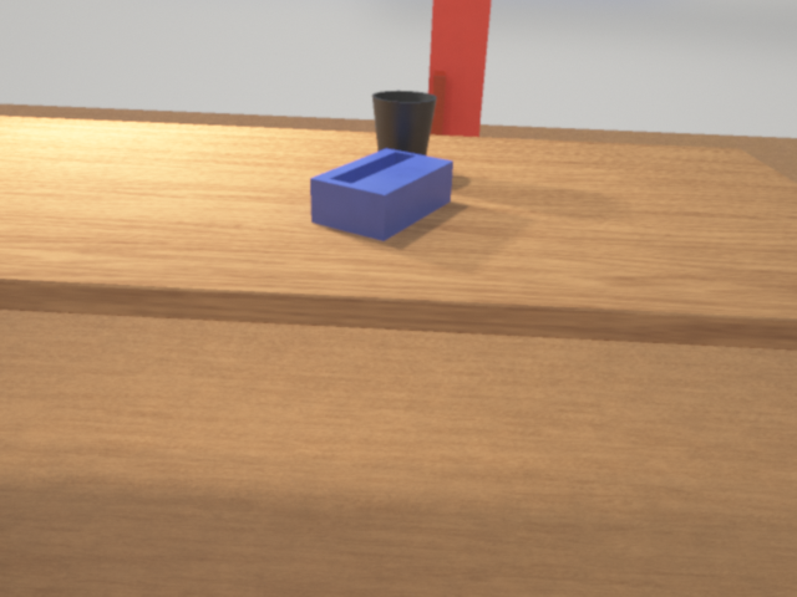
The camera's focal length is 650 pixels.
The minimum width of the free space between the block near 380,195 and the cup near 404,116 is 2.1 cm.
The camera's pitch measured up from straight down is 63 degrees.
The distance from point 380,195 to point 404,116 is 18.9 cm.
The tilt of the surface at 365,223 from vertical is 0 degrees.
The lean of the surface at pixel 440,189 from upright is 0 degrees.
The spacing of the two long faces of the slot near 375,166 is 2.8 cm.
